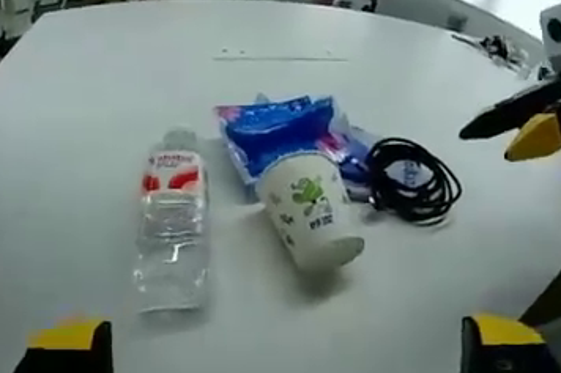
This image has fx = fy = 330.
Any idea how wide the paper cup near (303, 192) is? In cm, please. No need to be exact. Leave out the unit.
6
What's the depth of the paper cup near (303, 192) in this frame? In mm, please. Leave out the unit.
243
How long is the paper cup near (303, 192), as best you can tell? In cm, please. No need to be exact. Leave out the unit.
9
